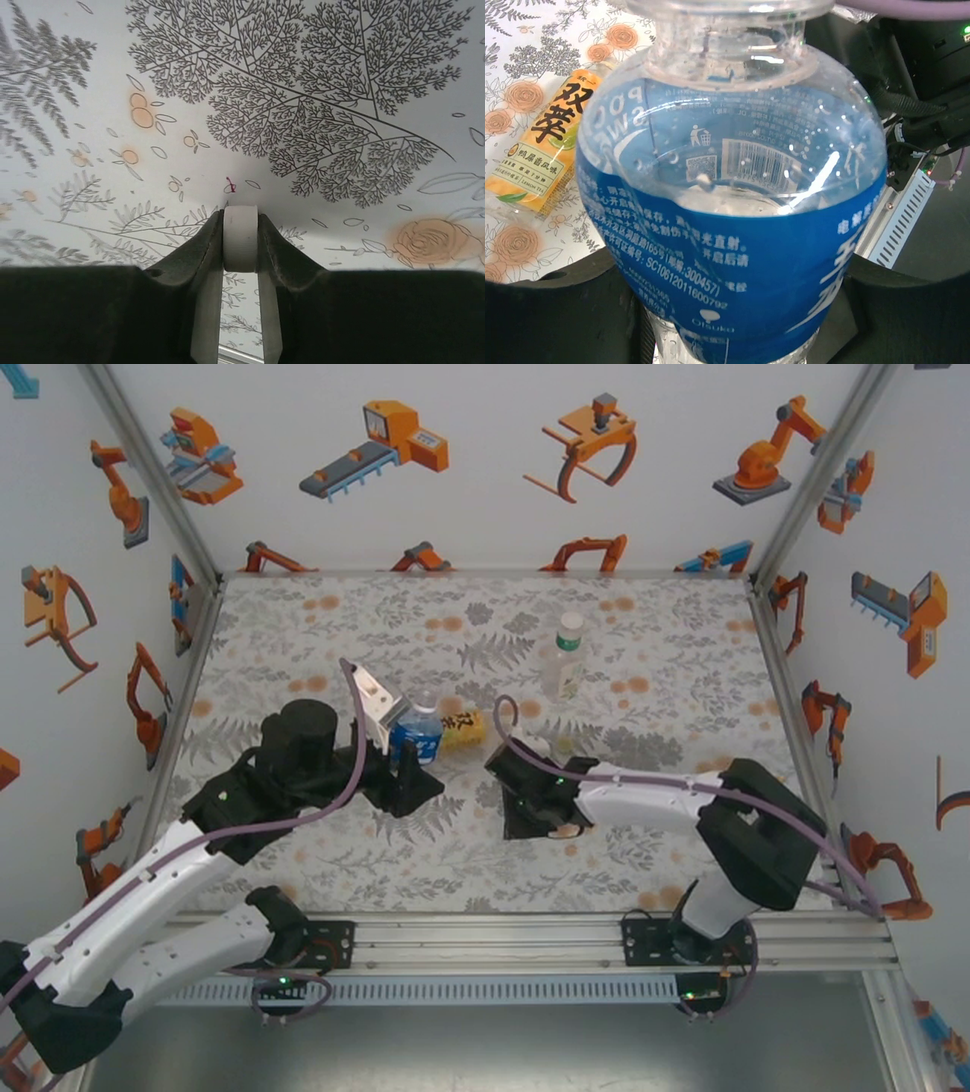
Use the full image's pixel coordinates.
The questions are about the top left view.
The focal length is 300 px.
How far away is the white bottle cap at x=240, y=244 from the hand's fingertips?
1.6 cm.

